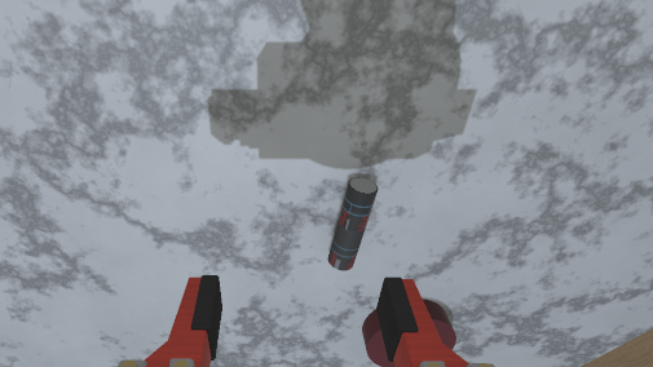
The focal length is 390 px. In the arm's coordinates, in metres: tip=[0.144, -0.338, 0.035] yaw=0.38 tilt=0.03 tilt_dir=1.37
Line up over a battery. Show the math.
Battery: at (352, 222)
Spot straight below the gripper: (288, 156)
Error right in the image ≈ 0.039 m
Error up in the image ≈ -0.036 m
Image right, in the arm's axes = (cos(yaw), sin(yaw)) = (cos(0.38), sin(0.38)) = (0.929, 0.371)
Image up, in the arm's axes = (-sin(yaw), cos(yaw)) = (-0.371, 0.929)
Move = error right × image right + error up × image up = 0.039 × (0.929, 0.371) + (-0.036) × (-0.371, 0.929) = (0.050, -0.019) m
New position = tip + move = (0.144, -0.338) + (0.050, -0.019) = (0.194, -0.357) m
Length of the move = √(0.050² + (-0.019)²) = 0.053 m
Lined up before moving (within 0.02 m)? 0.053 ≥ 0.02, so no
